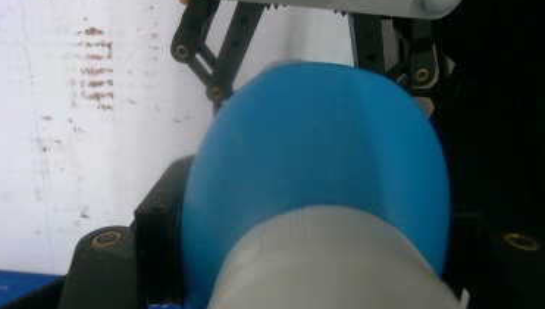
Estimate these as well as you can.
Relative to the camera, the spot at pixel (344, 134) sits at a depth of 7 cm.
The spot at pixel (193, 190) has a depth from the camera of 8 cm.
In camera coordinates, the spot at pixel (131, 96) has a depth of 30 cm.
The extra depth of the spot at pixel (131, 161) over the spot at pixel (403, 152) is 24 cm.
The distance from the spot at pixel (403, 152) to the spot at pixel (345, 197) is 2 cm.
Measured from the camera, the spot at pixel (345, 197) is 7 cm away.
A string stretched from the spot at pixel (131, 161) to the spot at pixel (344, 134) would measure 29 cm.
